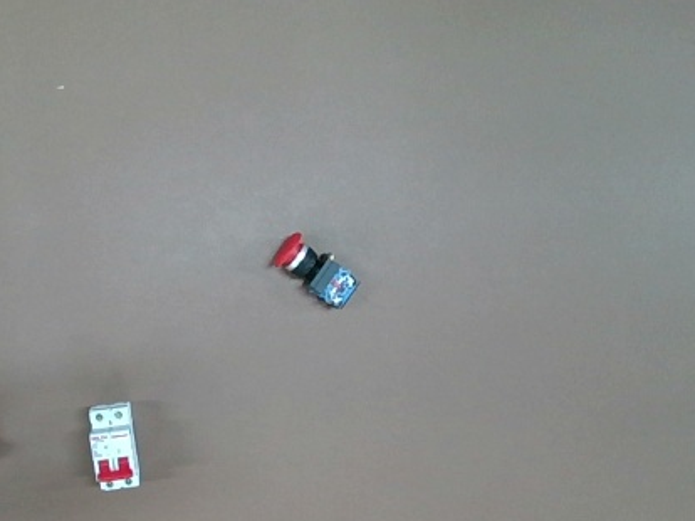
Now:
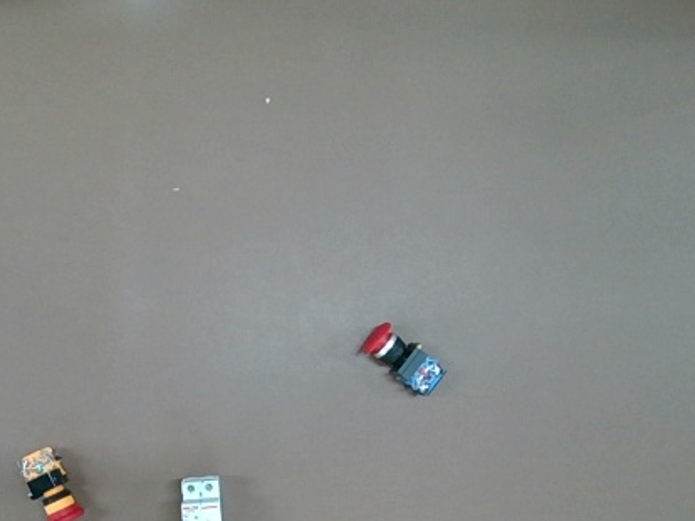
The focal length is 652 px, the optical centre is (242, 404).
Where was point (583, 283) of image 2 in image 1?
[498, 185]
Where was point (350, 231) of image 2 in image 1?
[255, 132]
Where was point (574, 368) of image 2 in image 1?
[488, 275]
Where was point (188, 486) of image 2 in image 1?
[97, 415]
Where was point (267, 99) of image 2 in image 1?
out of view
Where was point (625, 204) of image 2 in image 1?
[541, 99]
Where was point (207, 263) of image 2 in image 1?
[101, 171]
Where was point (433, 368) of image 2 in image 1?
[347, 280]
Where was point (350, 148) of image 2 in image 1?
[252, 38]
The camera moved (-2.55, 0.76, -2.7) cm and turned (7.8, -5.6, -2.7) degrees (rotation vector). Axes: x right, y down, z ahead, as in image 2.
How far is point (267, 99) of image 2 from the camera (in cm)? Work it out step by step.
Same point in image 1: out of view, so can't triangulate
Estimated depth ≈ 64.7 cm
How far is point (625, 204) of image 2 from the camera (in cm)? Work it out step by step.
Same point in image 1: (541, 99)
Lens distortion: small
With the camera's turn undone = (541, 99) rotated by (-7.8, 5.6, 2.7) degrees = (616, 204)
Shift in x = 616 − 625 = -9 px, too small to triangulate
Estimated depth ≈ 65.8 cm
